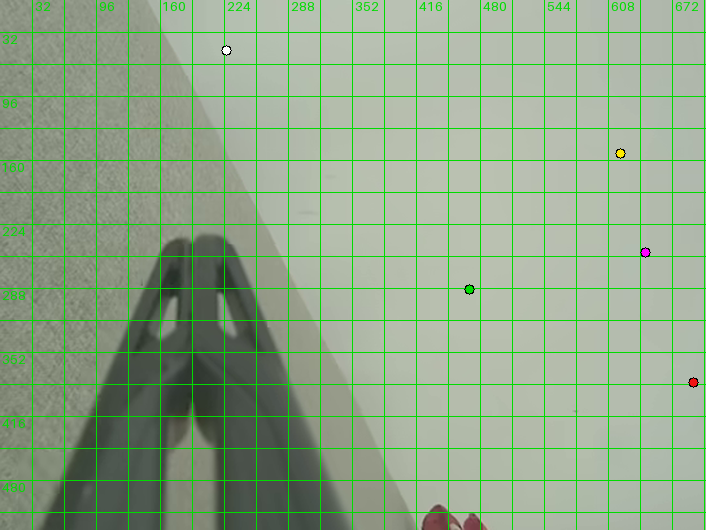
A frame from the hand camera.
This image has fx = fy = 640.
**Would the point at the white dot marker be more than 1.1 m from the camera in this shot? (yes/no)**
No

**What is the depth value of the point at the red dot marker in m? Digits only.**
0.89

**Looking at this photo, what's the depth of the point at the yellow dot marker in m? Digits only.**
0.70

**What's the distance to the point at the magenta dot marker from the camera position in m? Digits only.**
0.77

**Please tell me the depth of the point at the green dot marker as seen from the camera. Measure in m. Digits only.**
0.77

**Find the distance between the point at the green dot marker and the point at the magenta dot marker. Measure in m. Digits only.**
0.19

